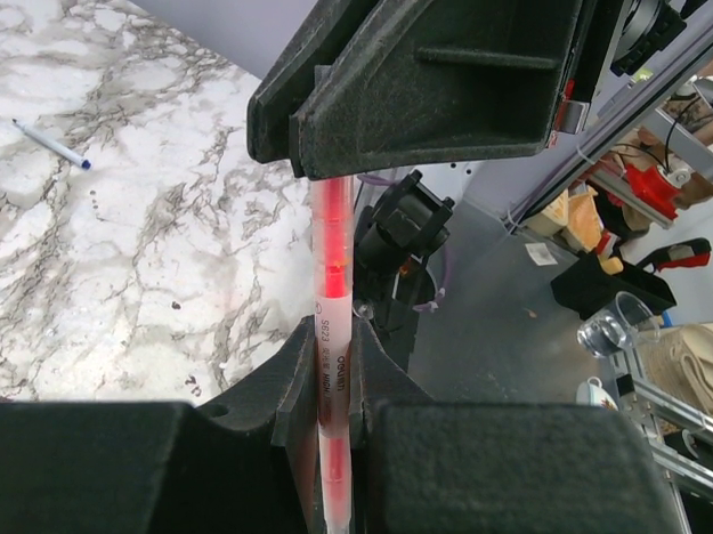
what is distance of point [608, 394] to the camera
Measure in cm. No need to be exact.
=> Roughly 70 cm.
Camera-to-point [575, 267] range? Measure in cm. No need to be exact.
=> That's 75 cm.
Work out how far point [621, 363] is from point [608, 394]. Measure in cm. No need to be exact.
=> The distance is about 8 cm.
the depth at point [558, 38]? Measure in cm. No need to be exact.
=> Around 12 cm.
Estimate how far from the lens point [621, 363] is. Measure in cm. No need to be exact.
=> Maybe 75 cm.
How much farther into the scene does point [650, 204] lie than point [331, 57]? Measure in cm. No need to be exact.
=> by 120 cm
